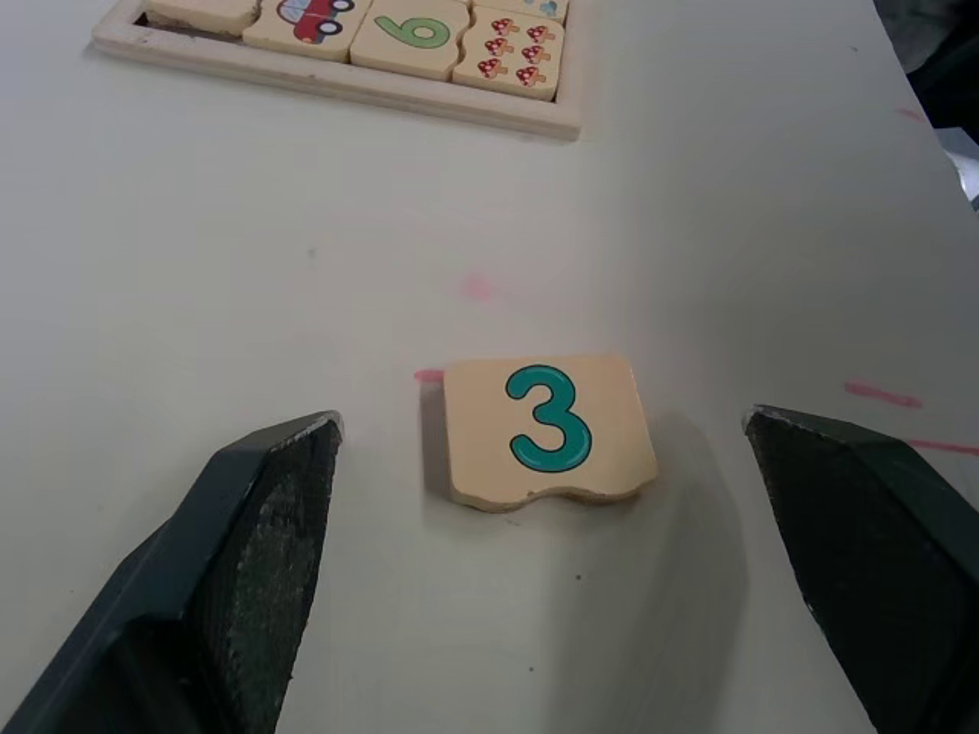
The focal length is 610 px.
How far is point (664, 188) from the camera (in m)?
0.148
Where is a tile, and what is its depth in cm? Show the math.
Location: (542, 427)
Opposite edges: (449, 438), (644, 422)
Apparent size = sqrt((644 - 449)**2 + (438 - 422)**2) = 196 px
True size ~ 3.5 cm
Distance = focal length * true size / apparent size = 610 * 3.5 / 196 = 10.9 cm
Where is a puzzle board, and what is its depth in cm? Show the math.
Location: (273, 52)
Opposite edges: (187, 69), (585, 69)
Apparent size = 585 - 187 = 398 px
True size ~ 10.5 cm
Distance = focal length * true size / apparent size = 610 * 10.5 / 398 = 16.1 cm
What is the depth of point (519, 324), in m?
0.119
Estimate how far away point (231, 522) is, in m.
0.062
